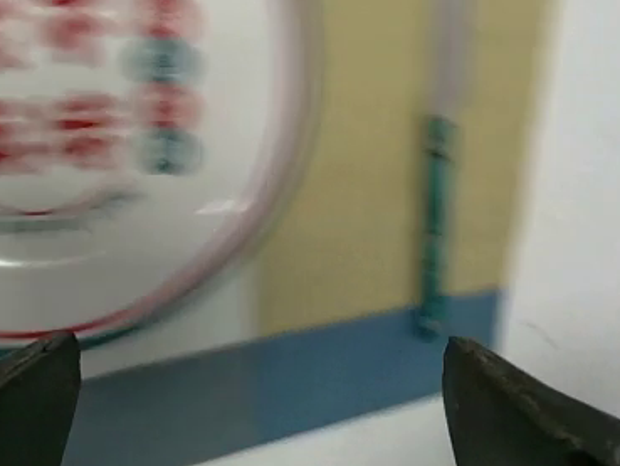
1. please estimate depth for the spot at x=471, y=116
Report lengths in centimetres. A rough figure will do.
31 centimetres
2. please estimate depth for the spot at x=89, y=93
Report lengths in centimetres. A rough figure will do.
24 centimetres
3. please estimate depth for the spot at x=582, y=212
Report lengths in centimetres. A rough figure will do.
37 centimetres
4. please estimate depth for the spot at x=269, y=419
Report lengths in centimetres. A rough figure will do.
32 centimetres
